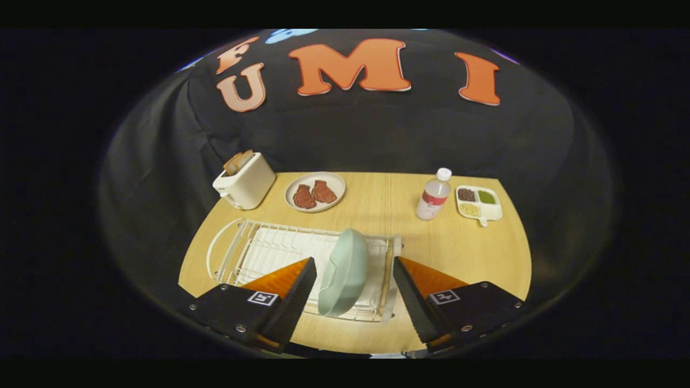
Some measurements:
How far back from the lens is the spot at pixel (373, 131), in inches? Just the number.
19.9
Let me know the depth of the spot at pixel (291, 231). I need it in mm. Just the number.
451
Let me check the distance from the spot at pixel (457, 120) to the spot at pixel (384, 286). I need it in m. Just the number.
0.552
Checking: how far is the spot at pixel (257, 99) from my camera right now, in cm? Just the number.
45.4
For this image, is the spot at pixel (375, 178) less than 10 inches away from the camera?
nope
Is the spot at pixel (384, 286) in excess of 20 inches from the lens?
nope
